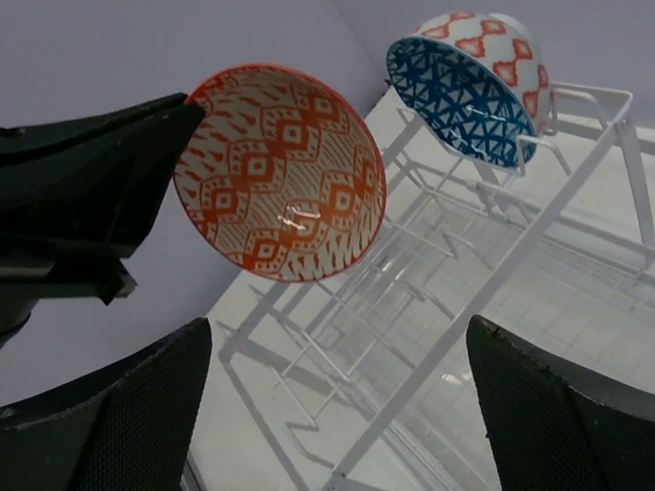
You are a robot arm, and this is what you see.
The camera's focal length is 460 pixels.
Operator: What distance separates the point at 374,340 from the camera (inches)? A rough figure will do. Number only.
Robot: 23
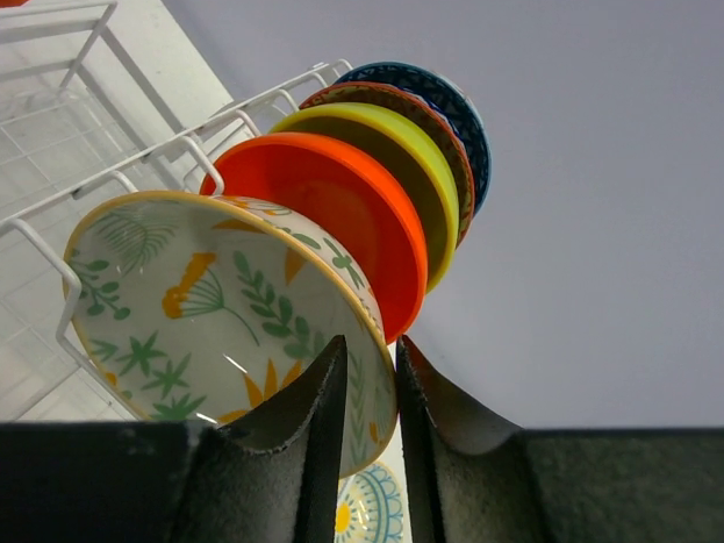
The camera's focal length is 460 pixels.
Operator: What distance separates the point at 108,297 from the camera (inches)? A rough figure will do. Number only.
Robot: 7
